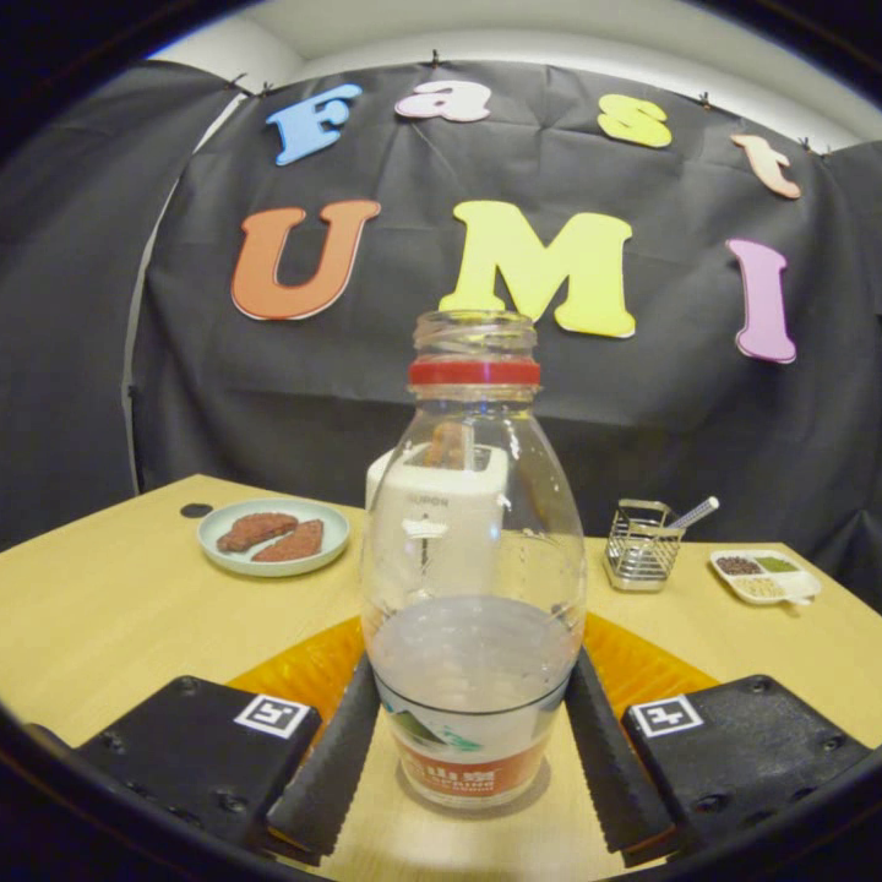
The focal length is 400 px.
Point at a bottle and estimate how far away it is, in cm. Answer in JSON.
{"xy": [475, 559], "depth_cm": 8.6}
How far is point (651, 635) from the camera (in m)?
0.343
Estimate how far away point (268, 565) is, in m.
0.371
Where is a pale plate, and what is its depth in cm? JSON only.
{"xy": [306, 510], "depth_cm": 53.6}
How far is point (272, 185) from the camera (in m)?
0.646
